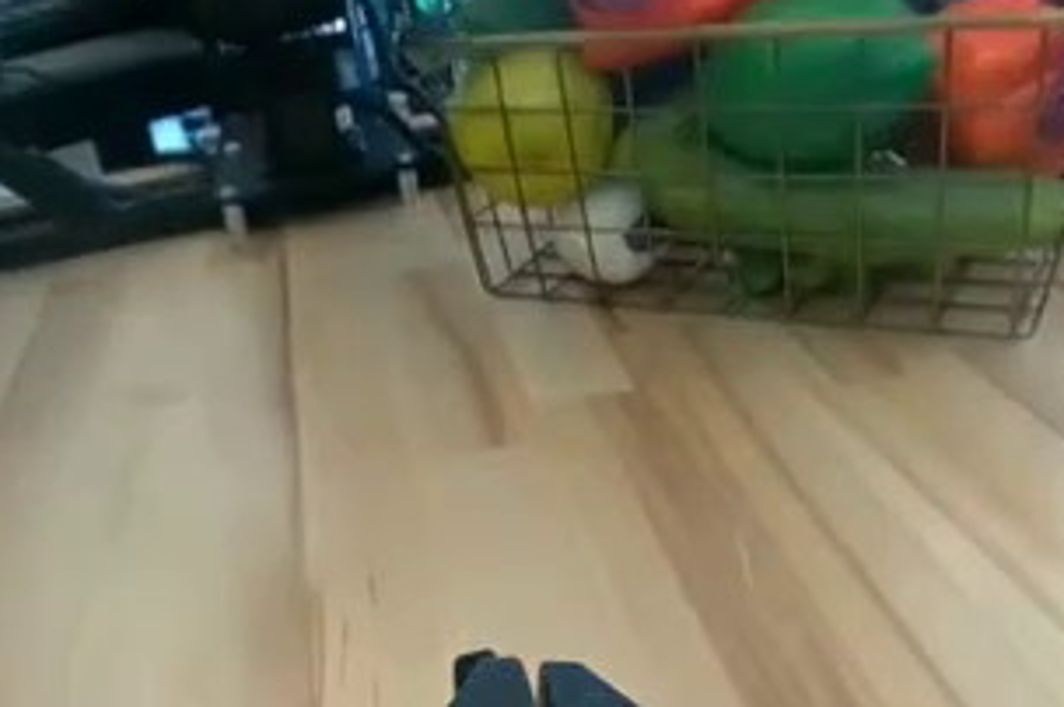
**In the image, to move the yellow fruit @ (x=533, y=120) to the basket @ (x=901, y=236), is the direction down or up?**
Down

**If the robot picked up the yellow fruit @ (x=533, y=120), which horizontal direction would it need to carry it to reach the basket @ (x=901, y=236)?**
Right

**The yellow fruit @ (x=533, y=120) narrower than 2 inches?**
No

